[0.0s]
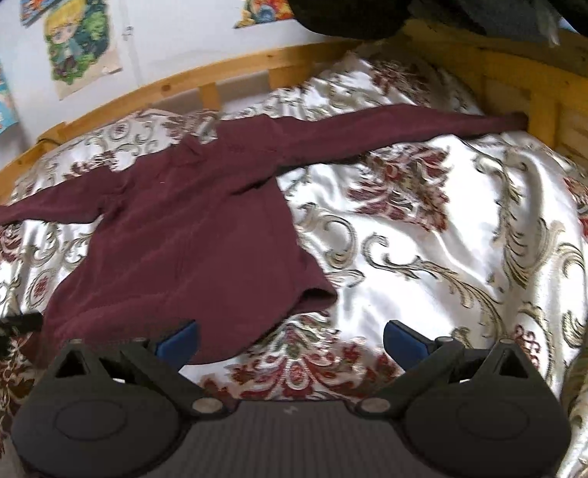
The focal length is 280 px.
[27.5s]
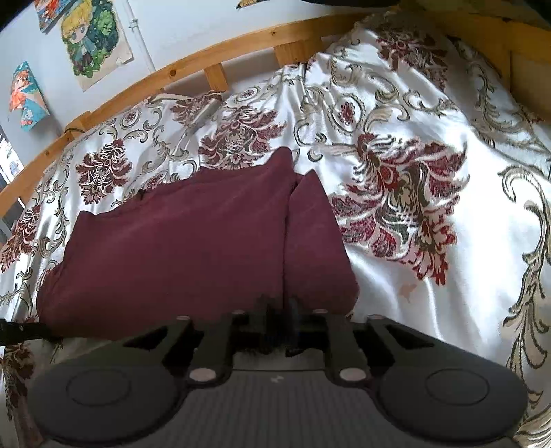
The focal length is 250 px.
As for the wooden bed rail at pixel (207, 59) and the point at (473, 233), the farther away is the wooden bed rail at pixel (207, 59).
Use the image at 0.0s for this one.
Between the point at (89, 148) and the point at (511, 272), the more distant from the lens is the point at (89, 148).
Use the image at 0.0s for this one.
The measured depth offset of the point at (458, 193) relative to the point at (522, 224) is 6 centimetres.
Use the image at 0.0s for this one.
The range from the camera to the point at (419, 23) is 44 centimetres.
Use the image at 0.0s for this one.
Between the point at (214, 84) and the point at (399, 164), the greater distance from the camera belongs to the point at (214, 84).
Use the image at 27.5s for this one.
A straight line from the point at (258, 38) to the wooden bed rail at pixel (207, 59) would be 14 centimetres long.
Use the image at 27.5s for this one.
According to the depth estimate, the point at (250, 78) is 57 centimetres from the camera.
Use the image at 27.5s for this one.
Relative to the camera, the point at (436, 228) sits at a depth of 16 centimetres.
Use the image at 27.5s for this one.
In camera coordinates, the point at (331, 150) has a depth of 32 centimetres.
